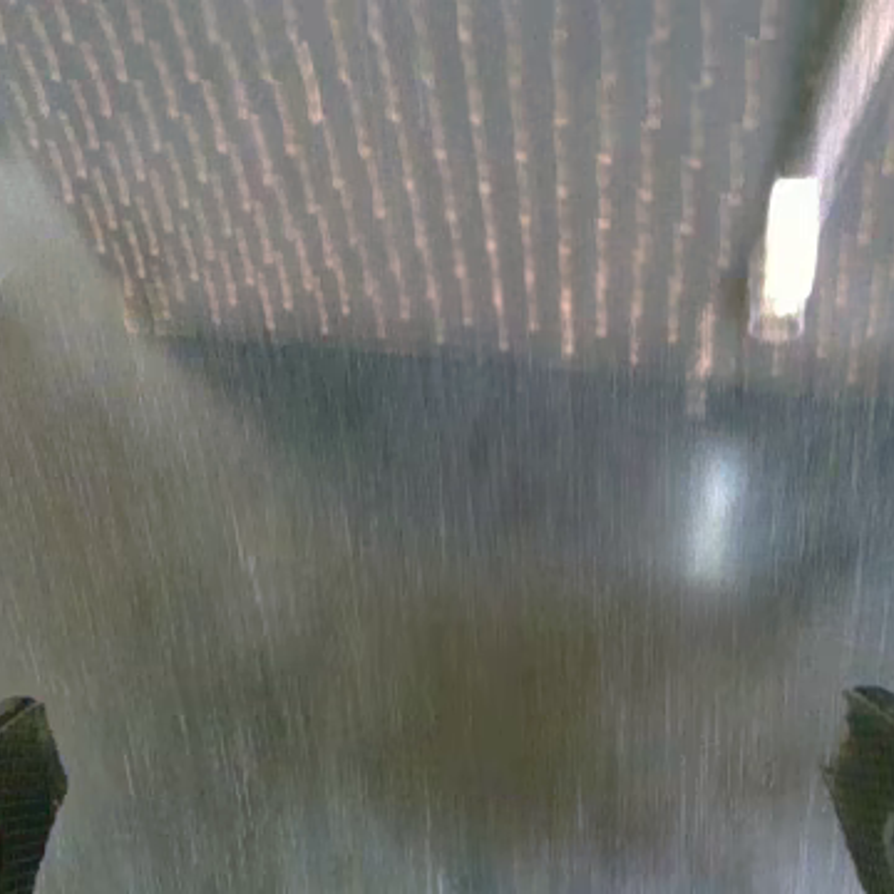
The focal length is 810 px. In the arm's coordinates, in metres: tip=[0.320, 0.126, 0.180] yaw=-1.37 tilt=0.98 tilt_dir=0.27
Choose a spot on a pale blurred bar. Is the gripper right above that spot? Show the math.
Pale blurred bar: pixel (788, 254)
Going straight down, the gripper lands at: (516, 841)
Gap right in the picture: about 0.091 m
Gap up in the picture: about 0.163 m
Picture right, in the arm's axes = (cos(yaw), sin(yaw)) = (cos(-1.37), sin(-1.37)) = (0.199, -0.980)
Picture up, in the arm's axes = (-sin(yaw), cos(yaw)) = (0.980, 0.199)
Move = gap right * picture right + gap up * picture up = 0.091 * (0.199, -0.980) + 0.163 * (0.980, 0.199) = (0.178, -0.057) m
Goal = tip + move = (0.320, 0.126) + (0.178, -0.057) = (0.498, 0.069) m
Distance to move = sqrt(0.178^2 + (-0.057)^2) = 0.187 m
Lined up (within 0.02 m)? 0.187 >= 0.02, so no
